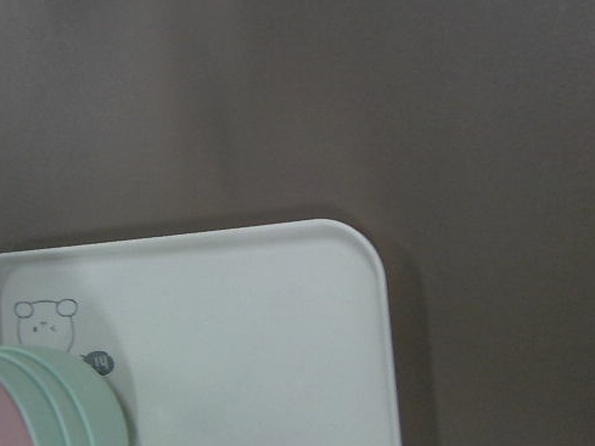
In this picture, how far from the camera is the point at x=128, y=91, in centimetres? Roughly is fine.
37 cm or so.

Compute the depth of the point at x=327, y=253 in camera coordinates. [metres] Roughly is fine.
About 0.31 m from the camera.

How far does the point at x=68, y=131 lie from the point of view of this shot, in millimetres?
About 387 mm.

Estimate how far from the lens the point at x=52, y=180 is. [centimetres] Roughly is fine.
The point at x=52, y=180 sits about 39 cm away.

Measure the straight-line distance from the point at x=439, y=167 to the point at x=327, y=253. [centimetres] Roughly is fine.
Somewhere around 8 cm.

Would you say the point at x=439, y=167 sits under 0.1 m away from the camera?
Nope

